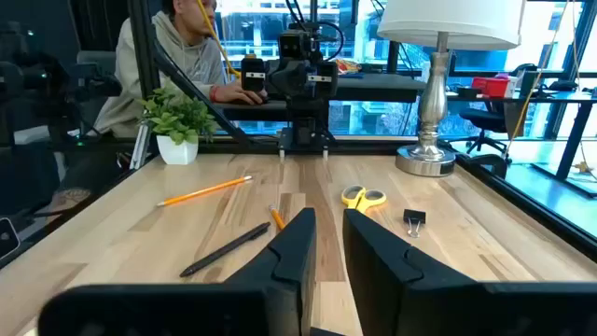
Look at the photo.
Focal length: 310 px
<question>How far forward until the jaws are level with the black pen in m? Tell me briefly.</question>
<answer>Approximately 0.278 m.</answer>
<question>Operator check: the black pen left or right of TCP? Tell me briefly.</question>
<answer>Left, as far as I can tell.</answer>
